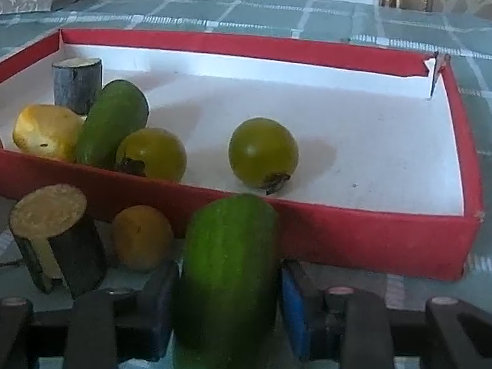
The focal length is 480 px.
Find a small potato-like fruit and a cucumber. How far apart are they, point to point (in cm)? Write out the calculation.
Small potato-like fruit: pixel (140, 233), depth ≈ 18.5 cm
Cucumber: pixel (226, 300), depth ≈ 11.8 cm
Offset in the image plane ≈ 3.5 cm
Depth offset = 18.5 - 11.8 = 6.7 cm
Distance = √(offset in the image plane² + depth offset²) = √(3.5² + 6.7²) = 7.6 cm
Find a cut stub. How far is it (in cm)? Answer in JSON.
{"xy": [58, 242], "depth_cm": 16.8}
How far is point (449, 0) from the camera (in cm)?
64.3
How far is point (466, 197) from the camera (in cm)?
19.6
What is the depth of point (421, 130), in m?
0.29
